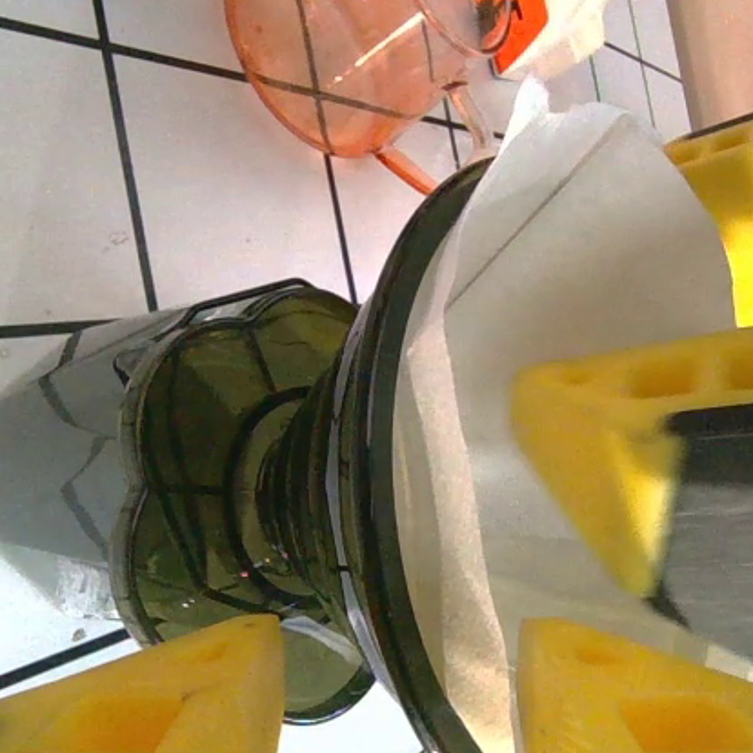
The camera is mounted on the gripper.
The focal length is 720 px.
Prompt: What depth direction, closer to the camera or farther from it, takes the paper filter at 575,220 to the orange funnel at 330,39?
Response: farther

Prompt: From the camera's view, is my hand to the left of the paper filter at 575,220?
Response: yep

Prompt: Given that the paper filter at 575,220 won't move, must the orange funnel at 330,39 go left or right to reach it?
Response: right

